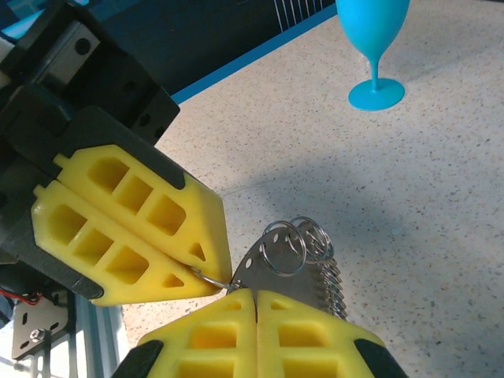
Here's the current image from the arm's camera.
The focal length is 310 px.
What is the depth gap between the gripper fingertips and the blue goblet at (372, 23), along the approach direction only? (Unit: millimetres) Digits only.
312
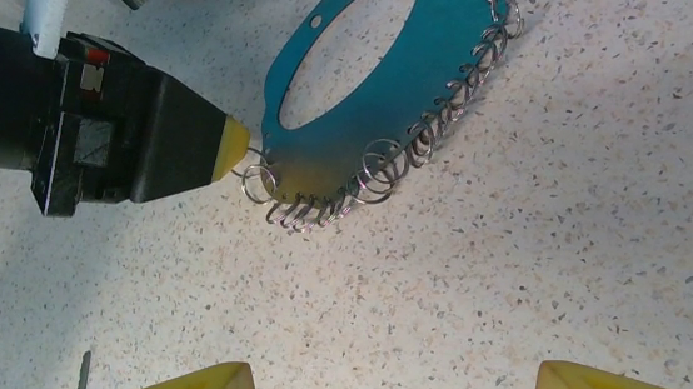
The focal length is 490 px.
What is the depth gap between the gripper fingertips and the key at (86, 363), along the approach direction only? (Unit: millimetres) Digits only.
178
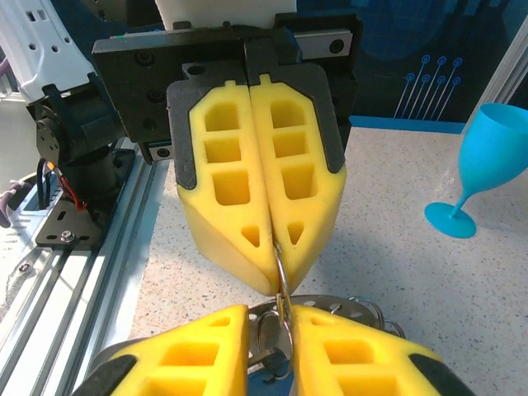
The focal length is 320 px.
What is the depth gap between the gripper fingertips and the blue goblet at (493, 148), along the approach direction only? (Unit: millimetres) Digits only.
288
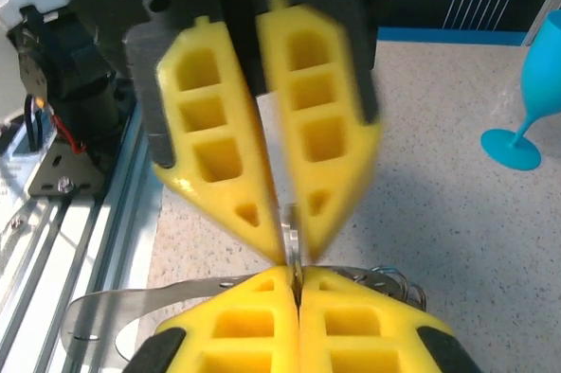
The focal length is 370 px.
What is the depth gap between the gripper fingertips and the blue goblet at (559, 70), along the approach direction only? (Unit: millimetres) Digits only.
290
